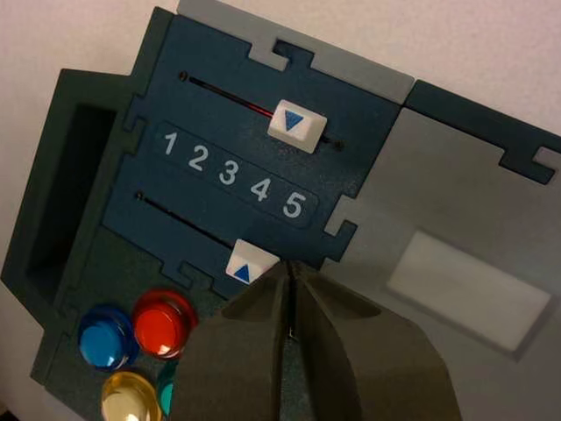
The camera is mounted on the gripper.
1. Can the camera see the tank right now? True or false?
False
2. What depth does the camera see the bottom slider at (inches)?
6.0 in
